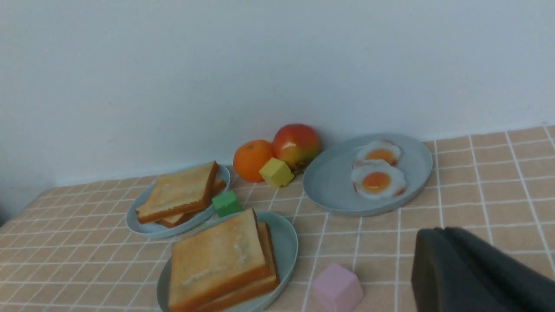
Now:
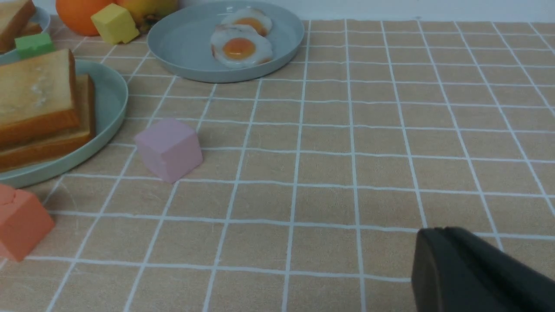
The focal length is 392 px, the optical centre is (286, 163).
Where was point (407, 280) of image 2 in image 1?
out of view
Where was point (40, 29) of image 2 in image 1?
[224, 184]
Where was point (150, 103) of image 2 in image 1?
[312, 241]
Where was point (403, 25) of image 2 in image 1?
[529, 133]
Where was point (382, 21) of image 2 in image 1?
[507, 132]
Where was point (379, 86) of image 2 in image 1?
[515, 206]
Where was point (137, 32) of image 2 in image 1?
[292, 175]
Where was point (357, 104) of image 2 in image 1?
[496, 228]
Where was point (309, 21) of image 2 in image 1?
[434, 142]
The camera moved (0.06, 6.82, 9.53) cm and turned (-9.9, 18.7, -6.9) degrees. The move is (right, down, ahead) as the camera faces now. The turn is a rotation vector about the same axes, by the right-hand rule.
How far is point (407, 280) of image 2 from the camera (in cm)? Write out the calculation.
Same point in image 1: out of view, so can't triangulate
Depth ≈ 25.2 cm
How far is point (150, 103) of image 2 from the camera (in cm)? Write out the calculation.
Same point in image 1: (312, 241)
Lens distortion: small
With the camera's turn undone = (312, 241) rotated by (9.9, -18.7, 6.9) degrees = (177, 168)
Parallax in y = 168 − 103 = 65 px
Pixels from centre = 168 − 163 = 5 px
Depth = (focal length × move down − pixels from centre × move ahead) / parallax = (392 × 6.82 − 5 × 9.53) / 65 = (2673.44 − 47.65) / 65 = 2625.79 / 65 = 40.4 cm
